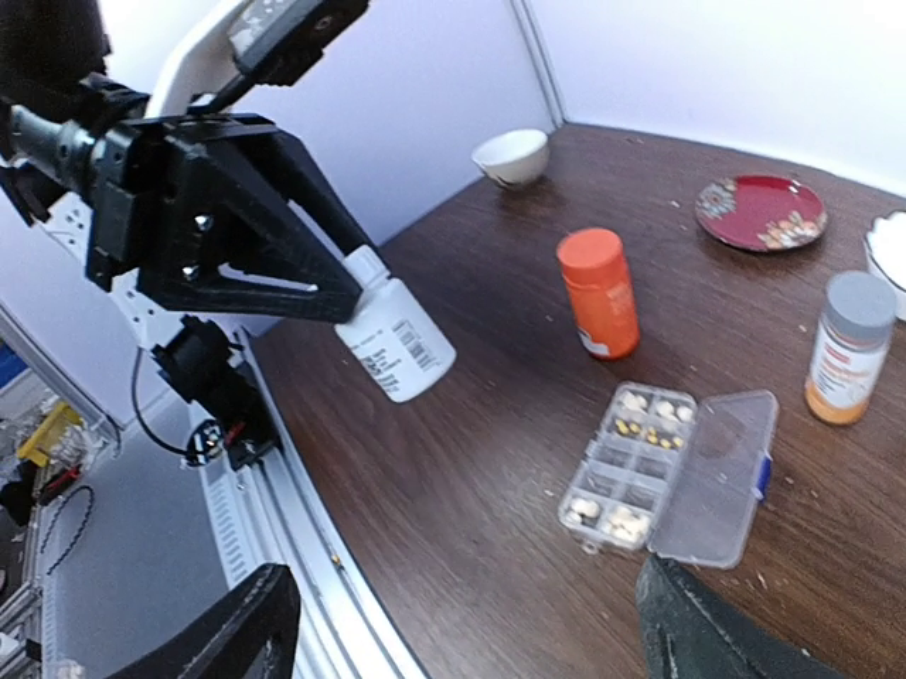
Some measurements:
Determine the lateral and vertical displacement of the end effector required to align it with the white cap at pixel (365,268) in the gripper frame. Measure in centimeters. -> Left: 3.6 cm; up: 4.0 cm.
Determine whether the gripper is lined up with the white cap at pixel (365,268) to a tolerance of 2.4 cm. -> No.
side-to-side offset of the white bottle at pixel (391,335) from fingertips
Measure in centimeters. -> Left: 2.7 cm.
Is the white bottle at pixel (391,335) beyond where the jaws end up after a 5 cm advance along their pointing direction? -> Yes.
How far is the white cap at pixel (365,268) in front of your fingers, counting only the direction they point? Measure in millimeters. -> About 105 mm.
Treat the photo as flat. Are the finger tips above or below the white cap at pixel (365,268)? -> Below.
